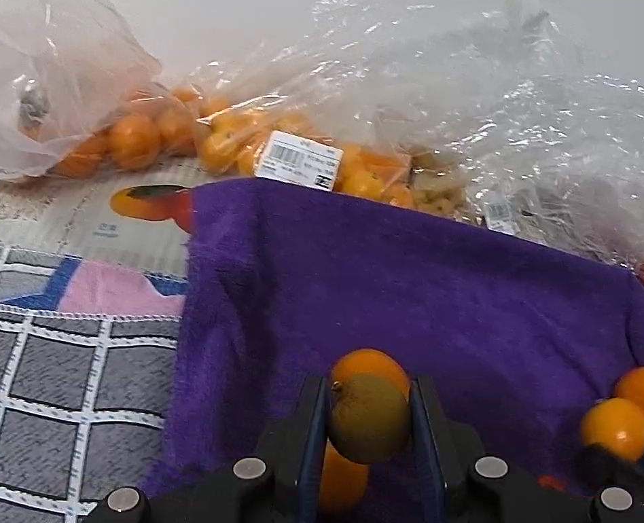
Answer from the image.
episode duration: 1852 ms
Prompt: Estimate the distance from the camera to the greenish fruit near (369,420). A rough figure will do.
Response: ~4in

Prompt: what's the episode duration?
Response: 1852 ms

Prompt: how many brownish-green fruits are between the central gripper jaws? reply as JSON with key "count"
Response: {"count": 1}

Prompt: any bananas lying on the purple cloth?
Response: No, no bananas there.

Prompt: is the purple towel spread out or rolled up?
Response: It's spread out, with some wrinkles.

